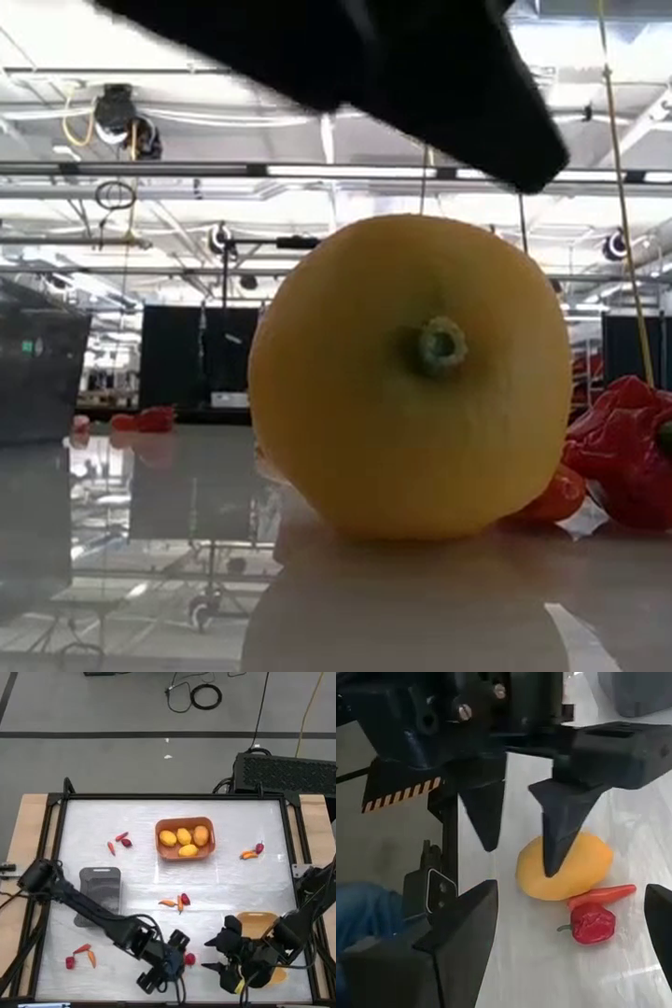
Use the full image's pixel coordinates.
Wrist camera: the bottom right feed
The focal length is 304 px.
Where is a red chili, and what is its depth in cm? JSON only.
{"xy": [606, 896], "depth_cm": 25.0}
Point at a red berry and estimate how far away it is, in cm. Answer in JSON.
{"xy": [592, 924], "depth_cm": 22.8}
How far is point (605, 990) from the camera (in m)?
0.225
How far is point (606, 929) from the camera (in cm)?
22.9
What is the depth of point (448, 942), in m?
0.064
